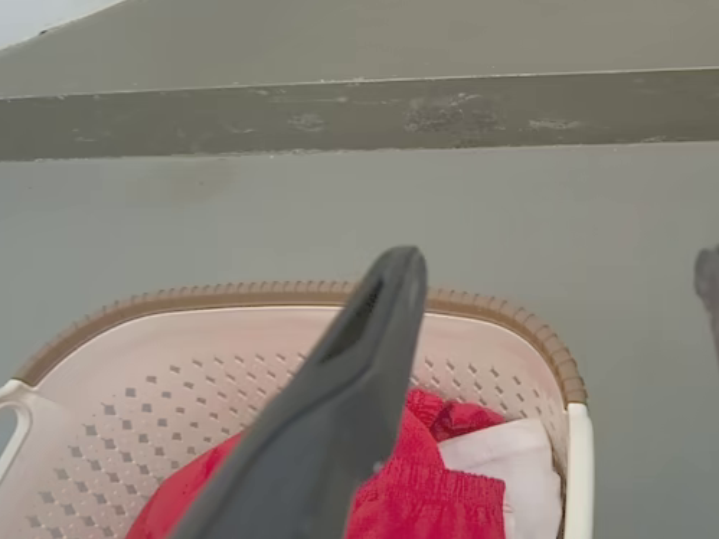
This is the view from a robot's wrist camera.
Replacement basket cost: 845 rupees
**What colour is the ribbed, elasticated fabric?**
The ribbed fabric is red.

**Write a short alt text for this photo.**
A dark gripper finger reaches over a basket holding some clothes beside a grey surface.

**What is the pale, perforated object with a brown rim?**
A laundry basket

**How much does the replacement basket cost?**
845 rupees

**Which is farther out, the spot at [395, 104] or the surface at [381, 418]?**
The spot at [395, 104] is the more distant one.

